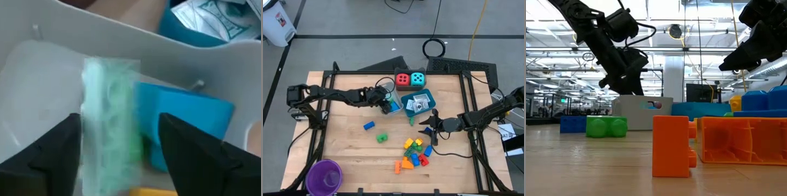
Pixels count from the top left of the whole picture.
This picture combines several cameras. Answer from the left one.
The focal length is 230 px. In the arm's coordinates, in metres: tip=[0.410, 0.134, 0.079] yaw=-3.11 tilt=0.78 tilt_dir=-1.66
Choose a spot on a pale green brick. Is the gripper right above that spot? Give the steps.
Pale green brick: at (109, 127)
Spot straight below the gripper: (118, 120)
Offset right in the image: about -0.004 m
Offset up in the image: about -0.004 m
Image right, in the arm's axes = (cos(yaw), sin(yaw)) = (cos(-3.11), sin(-3.11)) = (-1.000, -0.032)
Image up, in the arm's axes = (-sin(yaw), cos(yaw)) = (0.032, -1.000)
Move = offset right * image right + offset up * image up = -0.004 * (-1.000, -0.032) + (-0.004) * (0.032, -1.000) = (0.004, 0.004) m
Goal = tip + move = (0.410, 0.134) + (0.004, 0.004) = (0.414, 0.138) m
Length of the move = sqrt(0.004^2 + 0.004^2) = 0.006 m
Lined up (within 0.02 m)? 0.006 < 0.02, so yes
